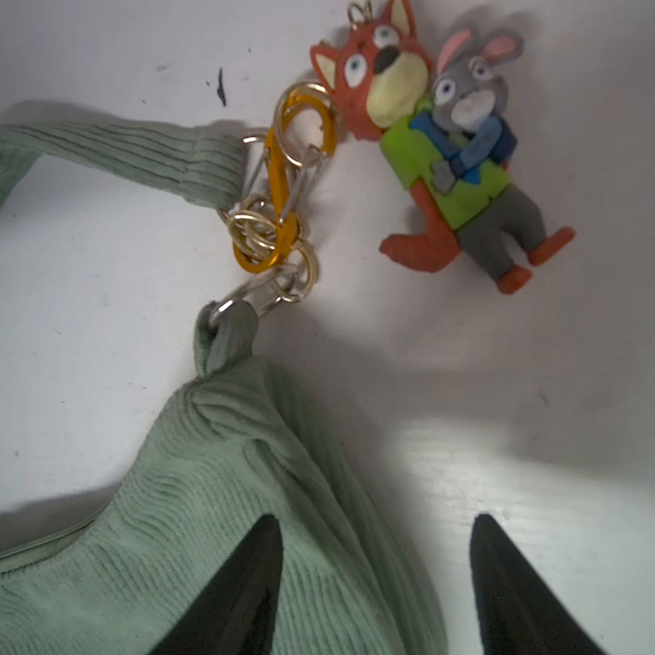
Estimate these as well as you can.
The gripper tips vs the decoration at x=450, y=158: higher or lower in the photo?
The gripper tips are lower in the photo.
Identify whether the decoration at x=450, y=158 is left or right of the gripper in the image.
My answer: right.
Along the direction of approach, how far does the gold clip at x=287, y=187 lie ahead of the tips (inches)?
The gold clip at x=287, y=187 is 2.3in ahead.
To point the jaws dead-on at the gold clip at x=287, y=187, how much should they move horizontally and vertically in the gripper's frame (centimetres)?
The in-plane displacement from the gripper axis to the gold clip at x=287, y=187 amounts to 2.8cm to the left and 7.2cm up.
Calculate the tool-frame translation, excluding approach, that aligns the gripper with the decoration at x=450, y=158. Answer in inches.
Move the gripper 0.7in to the right and 3.2in up.
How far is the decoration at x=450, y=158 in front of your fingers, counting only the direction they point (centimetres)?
Around 3.6cm forward.
